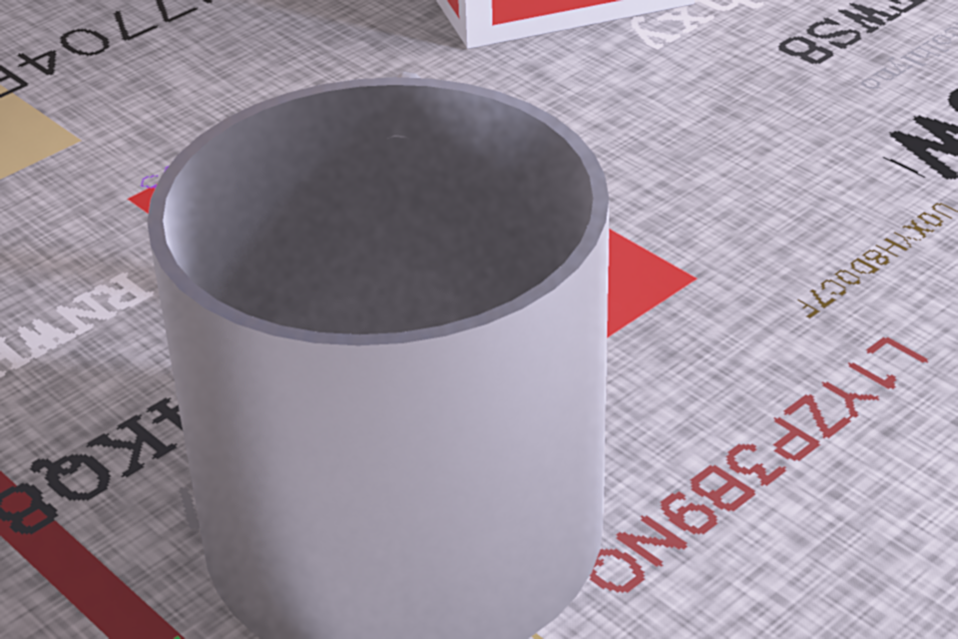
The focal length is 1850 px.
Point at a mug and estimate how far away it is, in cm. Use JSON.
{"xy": [393, 427], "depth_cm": 33.0}
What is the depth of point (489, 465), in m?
0.342
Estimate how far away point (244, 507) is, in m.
0.355
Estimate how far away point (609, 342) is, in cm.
45.1
